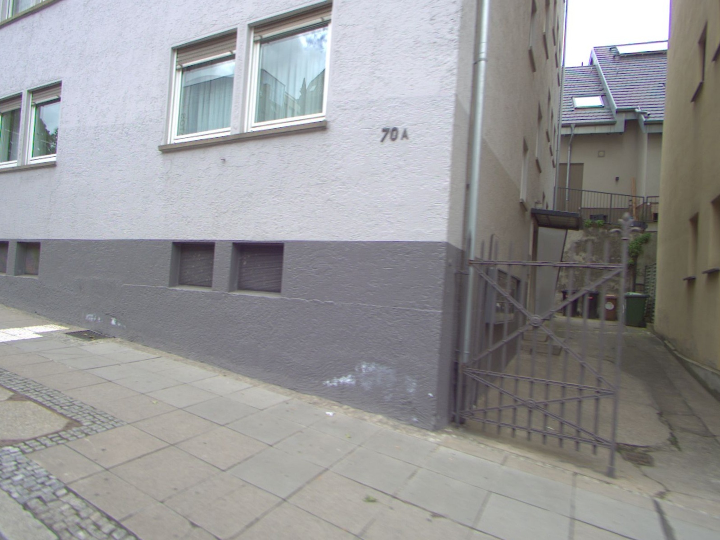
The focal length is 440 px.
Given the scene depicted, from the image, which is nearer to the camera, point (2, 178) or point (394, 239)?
point (394, 239)

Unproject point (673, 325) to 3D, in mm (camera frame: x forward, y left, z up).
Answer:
(10697, -7224, -1238)

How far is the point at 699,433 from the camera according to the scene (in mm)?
5354

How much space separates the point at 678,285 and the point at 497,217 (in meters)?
6.69

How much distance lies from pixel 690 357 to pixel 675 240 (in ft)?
11.0

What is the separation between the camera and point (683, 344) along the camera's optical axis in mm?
9410

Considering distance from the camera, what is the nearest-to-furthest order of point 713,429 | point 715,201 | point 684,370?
point 713,429 < point 715,201 < point 684,370

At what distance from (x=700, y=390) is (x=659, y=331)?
5.95m

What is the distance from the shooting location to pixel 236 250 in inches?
208

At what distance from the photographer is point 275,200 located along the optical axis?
16.5 ft

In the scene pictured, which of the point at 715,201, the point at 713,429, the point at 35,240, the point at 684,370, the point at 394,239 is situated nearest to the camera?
the point at 394,239

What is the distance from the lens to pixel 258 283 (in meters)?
5.22

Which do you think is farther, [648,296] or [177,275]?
[648,296]

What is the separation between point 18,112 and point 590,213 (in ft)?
65.8

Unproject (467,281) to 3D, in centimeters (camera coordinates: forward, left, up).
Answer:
(457, -108, -11)

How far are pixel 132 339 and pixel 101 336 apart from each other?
691mm

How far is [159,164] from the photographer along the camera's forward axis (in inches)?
233

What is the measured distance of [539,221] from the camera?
11.1 m

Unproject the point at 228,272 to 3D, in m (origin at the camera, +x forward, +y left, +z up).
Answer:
(5.22, 1.57, -0.02)

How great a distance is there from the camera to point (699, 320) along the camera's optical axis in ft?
26.8

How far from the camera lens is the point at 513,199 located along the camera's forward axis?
24.4 feet

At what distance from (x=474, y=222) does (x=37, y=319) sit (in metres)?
6.99

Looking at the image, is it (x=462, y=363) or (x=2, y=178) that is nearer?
(x=462, y=363)
